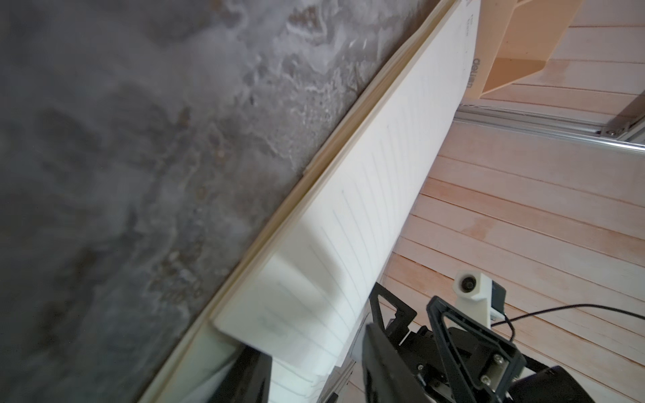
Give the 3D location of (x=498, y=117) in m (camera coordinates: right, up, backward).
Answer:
(0.509, 0.232, -0.631)

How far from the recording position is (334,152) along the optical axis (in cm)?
8.8

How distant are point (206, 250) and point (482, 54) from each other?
0.269 meters

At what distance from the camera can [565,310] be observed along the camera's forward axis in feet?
1.639

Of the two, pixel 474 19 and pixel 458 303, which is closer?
pixel 474 19

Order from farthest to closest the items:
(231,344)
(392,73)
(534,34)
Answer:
1. (534,34)
2. (392,73)
3. (231,344)

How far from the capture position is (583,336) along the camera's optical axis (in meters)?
0.479

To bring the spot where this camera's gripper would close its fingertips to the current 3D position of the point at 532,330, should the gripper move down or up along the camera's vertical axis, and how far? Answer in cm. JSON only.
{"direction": "down", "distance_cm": 21.1}

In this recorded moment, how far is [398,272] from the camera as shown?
0.629m

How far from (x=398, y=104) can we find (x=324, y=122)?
0.044 meters

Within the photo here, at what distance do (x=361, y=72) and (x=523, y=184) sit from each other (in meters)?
0.714

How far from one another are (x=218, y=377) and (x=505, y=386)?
226 mm

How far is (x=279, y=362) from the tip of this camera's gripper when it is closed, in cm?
2.0

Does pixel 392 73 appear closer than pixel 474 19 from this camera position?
Yes

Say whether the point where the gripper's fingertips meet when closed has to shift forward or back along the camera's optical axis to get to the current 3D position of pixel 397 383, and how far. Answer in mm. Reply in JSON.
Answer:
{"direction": "back", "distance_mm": 32}

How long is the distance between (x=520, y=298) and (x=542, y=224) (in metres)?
0.180

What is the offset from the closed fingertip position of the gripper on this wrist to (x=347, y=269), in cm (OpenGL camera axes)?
(1.6, 1.9, -2.3)

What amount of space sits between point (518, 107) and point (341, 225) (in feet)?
2.542

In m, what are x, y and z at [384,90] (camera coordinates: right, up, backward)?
(0.031, 0.049, -0.101)

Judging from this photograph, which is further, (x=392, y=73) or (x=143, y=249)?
(x=392, y=73)

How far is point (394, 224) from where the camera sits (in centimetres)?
16.4

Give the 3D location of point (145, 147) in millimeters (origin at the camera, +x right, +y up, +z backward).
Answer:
(-31, 10, -41)

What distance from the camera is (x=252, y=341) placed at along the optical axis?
0.075m

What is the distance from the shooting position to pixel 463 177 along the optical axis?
64.1 cm

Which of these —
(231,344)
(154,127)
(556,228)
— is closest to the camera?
(154,127)

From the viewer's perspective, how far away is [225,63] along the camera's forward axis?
48mm

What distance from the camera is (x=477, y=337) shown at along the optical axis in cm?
20.5
